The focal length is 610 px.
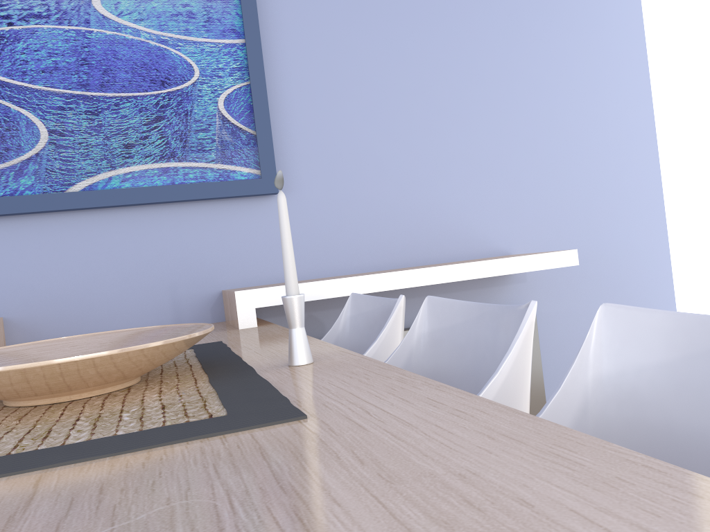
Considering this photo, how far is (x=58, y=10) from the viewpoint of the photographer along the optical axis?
7.19 feet

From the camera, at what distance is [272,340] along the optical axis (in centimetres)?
153

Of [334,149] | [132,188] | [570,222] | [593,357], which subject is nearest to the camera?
[593,357]

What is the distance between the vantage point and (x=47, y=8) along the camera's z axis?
2181mm

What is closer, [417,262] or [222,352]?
[222,352]

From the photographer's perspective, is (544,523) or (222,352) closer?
(544,523)

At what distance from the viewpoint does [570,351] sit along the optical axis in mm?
2858

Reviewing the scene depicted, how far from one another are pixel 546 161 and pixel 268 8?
1.40m

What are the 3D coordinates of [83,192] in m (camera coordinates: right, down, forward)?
(-0.97, -0.26, 2.20)

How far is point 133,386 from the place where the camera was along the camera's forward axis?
1054 millimetres

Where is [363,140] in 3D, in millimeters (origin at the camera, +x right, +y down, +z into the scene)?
(36, -530, 2589)

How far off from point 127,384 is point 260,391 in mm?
306

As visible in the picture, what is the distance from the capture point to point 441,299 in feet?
4.52

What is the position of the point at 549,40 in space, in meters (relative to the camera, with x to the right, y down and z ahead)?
(0.91, -1.05, 2.87)

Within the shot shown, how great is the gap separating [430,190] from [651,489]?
91.6 inches

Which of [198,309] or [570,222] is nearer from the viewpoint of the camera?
[198,309]

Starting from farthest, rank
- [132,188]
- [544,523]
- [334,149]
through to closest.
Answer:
[334,149] > [132,188] > [544,523]

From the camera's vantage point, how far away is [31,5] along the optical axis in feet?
7.11

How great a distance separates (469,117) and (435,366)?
1666 millimetres

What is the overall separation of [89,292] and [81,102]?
2.26 ft

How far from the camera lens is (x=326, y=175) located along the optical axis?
2536 millimetres

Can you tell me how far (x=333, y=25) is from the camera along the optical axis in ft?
8.41

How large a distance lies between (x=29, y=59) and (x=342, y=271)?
1.38 metres
